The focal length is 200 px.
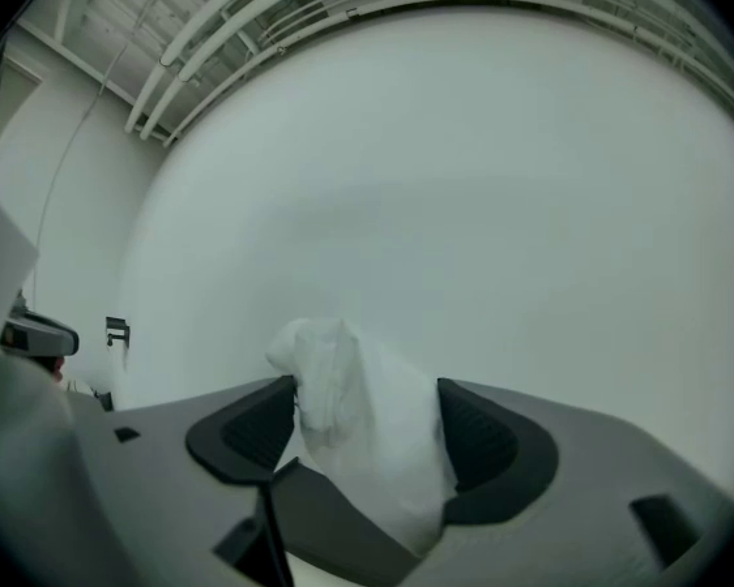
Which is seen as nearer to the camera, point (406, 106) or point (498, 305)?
point (498, 305)

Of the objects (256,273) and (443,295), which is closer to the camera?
(443,295)

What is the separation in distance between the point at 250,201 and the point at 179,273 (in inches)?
10.38

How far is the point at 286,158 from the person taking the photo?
0.317 meters

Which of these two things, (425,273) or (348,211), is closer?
(425,273)

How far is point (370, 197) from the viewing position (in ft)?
0.760

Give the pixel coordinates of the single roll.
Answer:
[363,432]

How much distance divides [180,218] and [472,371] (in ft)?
2.545

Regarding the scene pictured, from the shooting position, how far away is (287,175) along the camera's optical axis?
30.0 centimetres

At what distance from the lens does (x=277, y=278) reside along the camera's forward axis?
253 mm

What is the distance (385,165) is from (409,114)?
124 mm

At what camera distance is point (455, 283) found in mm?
181

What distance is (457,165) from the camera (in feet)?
0.665

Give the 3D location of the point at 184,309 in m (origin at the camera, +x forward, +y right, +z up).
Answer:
(0.323, -0.382, -0.039)

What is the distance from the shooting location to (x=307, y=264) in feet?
0.789

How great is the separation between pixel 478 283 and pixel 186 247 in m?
0.602

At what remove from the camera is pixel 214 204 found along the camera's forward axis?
38.0 centimetres

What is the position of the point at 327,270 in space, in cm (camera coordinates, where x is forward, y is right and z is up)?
(22.9, -4.7, 2.7)
